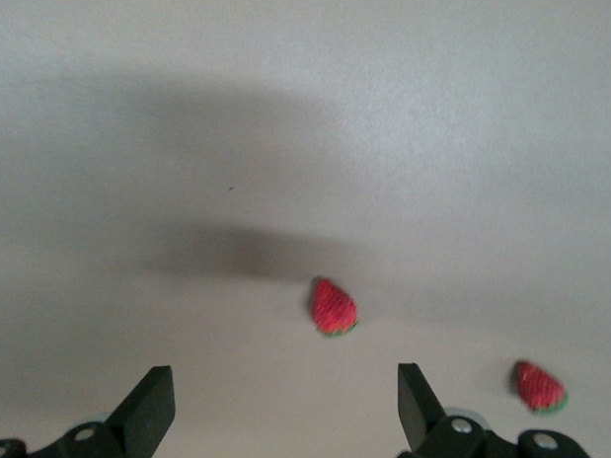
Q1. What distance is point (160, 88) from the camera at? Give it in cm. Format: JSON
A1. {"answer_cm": 23.8}

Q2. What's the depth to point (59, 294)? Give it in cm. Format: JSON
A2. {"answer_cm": 27.8}

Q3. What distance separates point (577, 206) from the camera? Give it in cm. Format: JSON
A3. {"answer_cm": 25.3}

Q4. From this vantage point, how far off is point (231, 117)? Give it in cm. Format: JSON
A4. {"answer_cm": 24.3}

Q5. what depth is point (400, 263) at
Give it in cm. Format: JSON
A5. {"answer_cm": 26.9}

